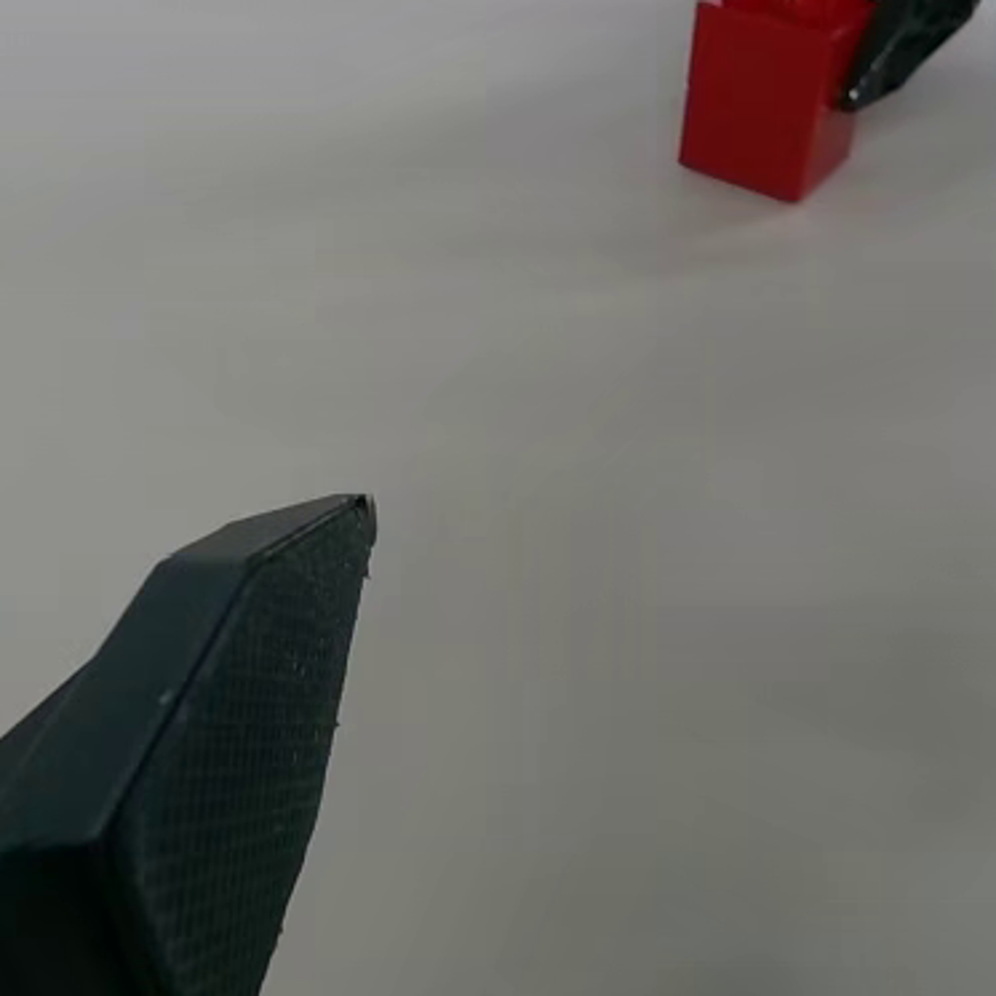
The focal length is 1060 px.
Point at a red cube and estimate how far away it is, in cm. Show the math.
Location: (783, 73)
Edges: (691, 60), (840, 89)
Span in pixels = √((840 - 691)² + (89 - 60)²) = 152 px
Real span ≈ 3.7 cm
Depth = focal length × real span / span in pixels = 1060 × 3.7 / 152 = 25.8 cm
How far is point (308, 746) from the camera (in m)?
0.083
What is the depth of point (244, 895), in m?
0.071
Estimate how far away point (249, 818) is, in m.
0.071
